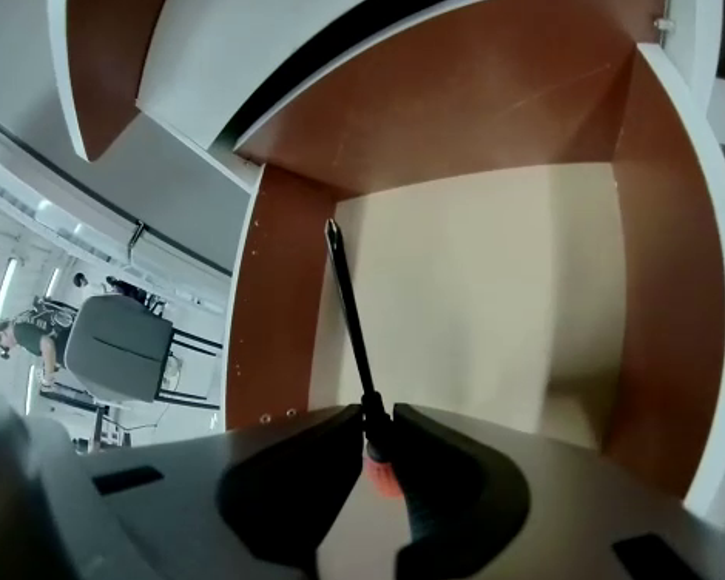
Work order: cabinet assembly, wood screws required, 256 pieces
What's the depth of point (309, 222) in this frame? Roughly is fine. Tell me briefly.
Point (309, 222) lies at roughly 23 cm from the camera.
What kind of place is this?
It looks like a bright indoor room with white walls, seen from beside a brown and white cabinet or shelf unit.
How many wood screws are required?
256 pieces
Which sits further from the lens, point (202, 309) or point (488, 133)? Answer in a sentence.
Comparing point (202, 309) and point (488, 133), the more distant object is point (202, 309).
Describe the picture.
Dark gripper jaws hold a tool with a long black shaft in front of an open brown compartment with a cream back, while a person and a grey chair are visible in a bright room on the left.
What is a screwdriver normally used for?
It is used for tightening or loosening screws.
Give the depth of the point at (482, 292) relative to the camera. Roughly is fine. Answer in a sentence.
The camera is separated from the point at (482, 292) by 15 cm.
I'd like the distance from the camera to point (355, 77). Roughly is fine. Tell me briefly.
The camera is separated from point (355, 77) by 10 cm.
